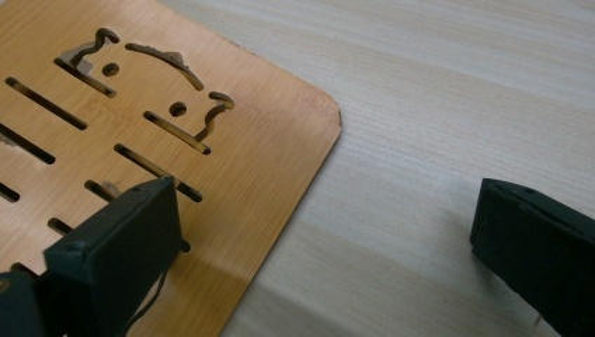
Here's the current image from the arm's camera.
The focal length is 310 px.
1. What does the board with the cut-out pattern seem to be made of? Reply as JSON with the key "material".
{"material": "wood or bamboo"}
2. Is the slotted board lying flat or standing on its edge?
Lying flat
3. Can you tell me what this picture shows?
A brown board with rounded corners and cut-out slots and curls lies on a pale wood-grain surface, with two dark gripper fingers reaching in from the lower left and right.
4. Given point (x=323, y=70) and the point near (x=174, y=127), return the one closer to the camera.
point near (x=174, y=127)
